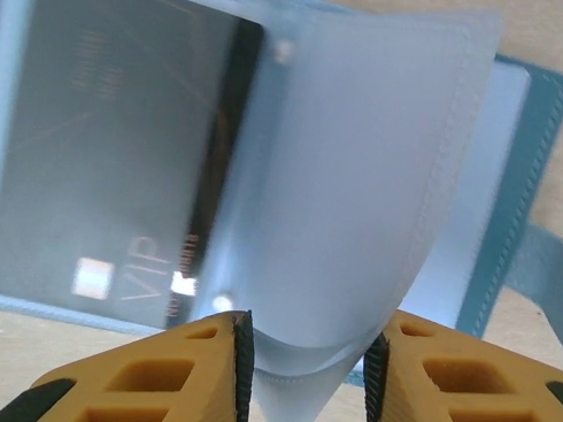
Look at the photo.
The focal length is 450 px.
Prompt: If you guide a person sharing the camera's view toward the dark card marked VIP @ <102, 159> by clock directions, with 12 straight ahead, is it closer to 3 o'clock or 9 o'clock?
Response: 9 o'clock

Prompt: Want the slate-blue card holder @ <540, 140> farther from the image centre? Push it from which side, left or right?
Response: Left

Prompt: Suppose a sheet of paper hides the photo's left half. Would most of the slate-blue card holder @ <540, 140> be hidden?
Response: No

